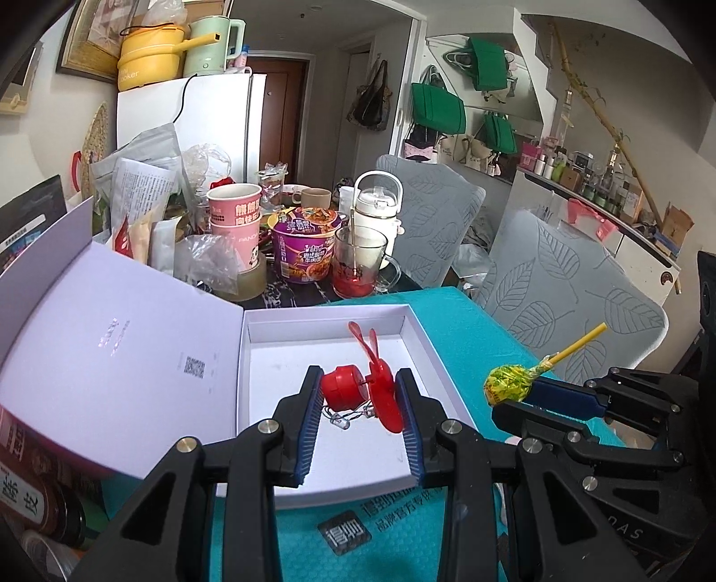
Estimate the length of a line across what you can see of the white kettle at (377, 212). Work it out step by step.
True size ≈ 8.5 cm
Endpoints: (354, 214), (398, 212)
Size in pixels = √((398 − 354)² + (214 − 212)²) = 44 px
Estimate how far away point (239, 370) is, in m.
0.251
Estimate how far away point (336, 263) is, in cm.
44.5
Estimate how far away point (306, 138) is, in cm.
316.8
